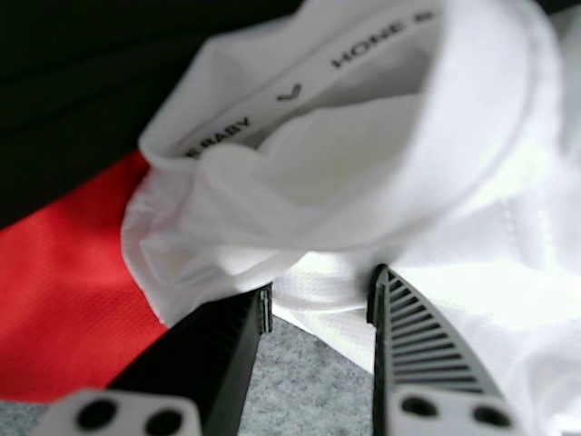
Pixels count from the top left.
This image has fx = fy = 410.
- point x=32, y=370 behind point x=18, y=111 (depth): 29 millimetres
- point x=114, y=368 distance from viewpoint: 130 millimetres
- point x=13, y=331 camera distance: 117 millimetres
